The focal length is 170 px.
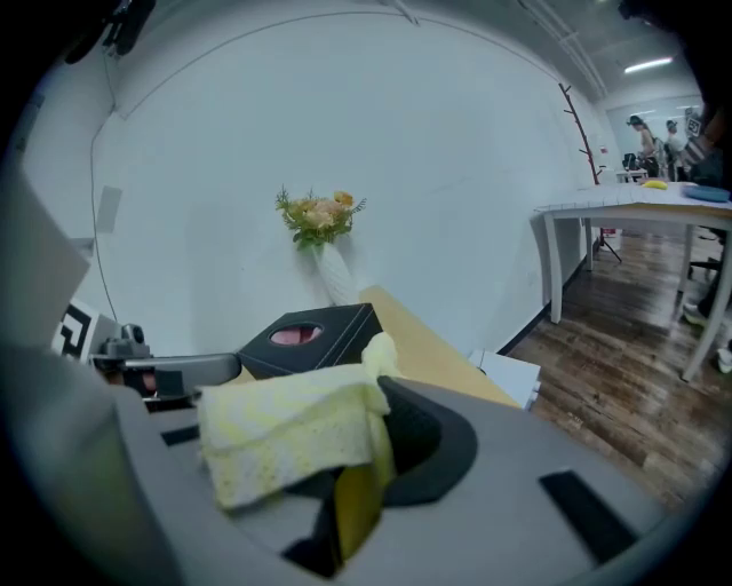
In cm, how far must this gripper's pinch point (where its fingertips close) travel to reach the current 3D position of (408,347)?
16.8

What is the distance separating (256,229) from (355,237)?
12.39 inches

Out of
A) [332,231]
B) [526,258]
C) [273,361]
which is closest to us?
[273,361]

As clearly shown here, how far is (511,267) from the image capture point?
727mm

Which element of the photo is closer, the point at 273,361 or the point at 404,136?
the point at 273,361

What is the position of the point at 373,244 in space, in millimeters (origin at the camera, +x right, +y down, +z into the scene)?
(3, -156, 555)

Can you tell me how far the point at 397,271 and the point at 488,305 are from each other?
1.658 feet

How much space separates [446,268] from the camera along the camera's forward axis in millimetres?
636

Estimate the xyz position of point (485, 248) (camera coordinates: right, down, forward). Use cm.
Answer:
(49.2, -18.7, 66.5)

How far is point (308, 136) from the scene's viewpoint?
43.1 cm

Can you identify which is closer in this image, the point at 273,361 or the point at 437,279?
the point at 273,361

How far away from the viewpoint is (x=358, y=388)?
8.9cm

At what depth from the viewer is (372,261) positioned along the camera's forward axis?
0.56 metres

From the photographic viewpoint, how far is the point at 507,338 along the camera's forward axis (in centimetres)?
82.6

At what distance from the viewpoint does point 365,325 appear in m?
0.20

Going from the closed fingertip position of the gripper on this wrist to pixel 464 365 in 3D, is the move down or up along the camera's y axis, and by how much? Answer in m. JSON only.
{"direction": "down", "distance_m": 0.038}

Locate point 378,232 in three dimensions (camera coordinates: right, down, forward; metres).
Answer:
(0.018, -0.194, 0.551)

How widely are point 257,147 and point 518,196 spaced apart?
1.15 metres

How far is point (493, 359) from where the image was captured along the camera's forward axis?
61.2 cm

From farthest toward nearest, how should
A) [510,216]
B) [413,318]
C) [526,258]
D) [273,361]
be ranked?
[526,258] → [510,216] → [413,318] → [273,361]

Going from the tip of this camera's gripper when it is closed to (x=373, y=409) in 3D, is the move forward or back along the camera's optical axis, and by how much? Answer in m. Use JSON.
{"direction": "back", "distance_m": 0.020}

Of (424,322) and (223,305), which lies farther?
(424,322)

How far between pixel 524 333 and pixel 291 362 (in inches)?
49.94

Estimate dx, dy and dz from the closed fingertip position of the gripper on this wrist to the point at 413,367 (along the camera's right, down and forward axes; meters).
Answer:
(0.062, 0.049, 0.111)

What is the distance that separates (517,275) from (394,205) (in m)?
0.75

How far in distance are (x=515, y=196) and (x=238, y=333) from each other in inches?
53.10

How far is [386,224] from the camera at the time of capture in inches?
21.69
